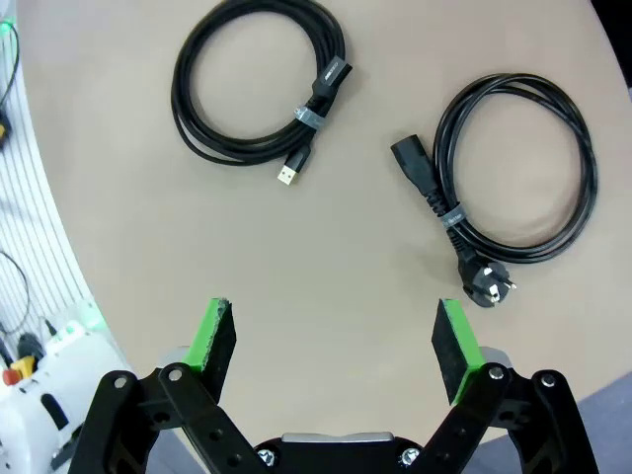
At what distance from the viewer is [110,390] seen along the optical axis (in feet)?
0.282

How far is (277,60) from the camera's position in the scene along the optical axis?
10.37 inches

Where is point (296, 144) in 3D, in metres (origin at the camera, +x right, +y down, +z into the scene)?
(-0.016, -0.078, 0.268)

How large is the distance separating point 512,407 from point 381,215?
0.207 meters

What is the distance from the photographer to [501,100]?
24.6 cm

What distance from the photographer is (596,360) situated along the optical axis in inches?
11.26

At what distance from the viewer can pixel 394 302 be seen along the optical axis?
29.9 cm

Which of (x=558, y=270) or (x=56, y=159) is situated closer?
(x=558, y=270)

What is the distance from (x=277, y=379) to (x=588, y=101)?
394 millimetres

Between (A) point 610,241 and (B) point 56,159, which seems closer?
(A) point 610,241

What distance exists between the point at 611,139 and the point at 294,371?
37.4cm

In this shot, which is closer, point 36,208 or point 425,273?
point 425,273

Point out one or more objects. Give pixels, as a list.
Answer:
- USB cable (331,76)

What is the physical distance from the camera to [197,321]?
1.089 ft

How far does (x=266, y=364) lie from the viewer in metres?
0.333

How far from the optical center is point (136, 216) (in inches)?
12.37

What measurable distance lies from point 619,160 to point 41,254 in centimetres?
85.2

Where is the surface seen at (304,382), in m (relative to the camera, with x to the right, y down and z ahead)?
(-0.013, 0.135, 0.333)
